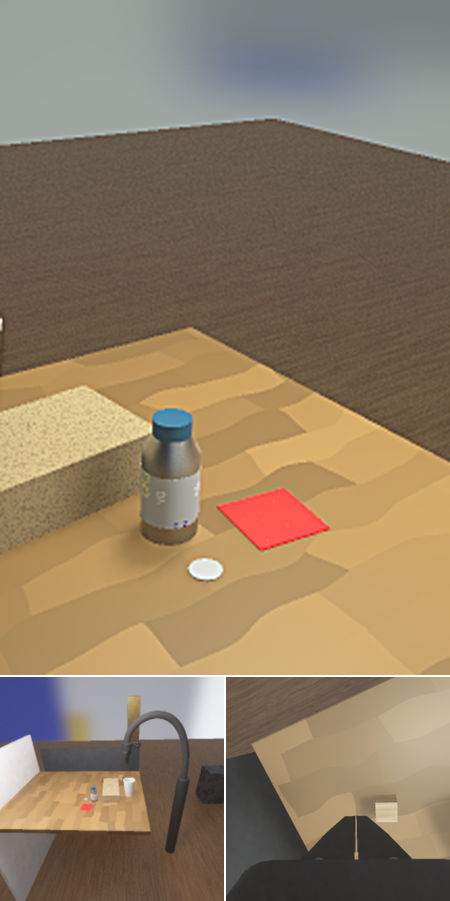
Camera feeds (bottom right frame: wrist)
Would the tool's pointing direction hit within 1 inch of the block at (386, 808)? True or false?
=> false
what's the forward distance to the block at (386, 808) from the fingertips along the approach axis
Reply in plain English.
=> The fingertips would come level with the block at (386, 808) after a forward move of 0.093 meters.
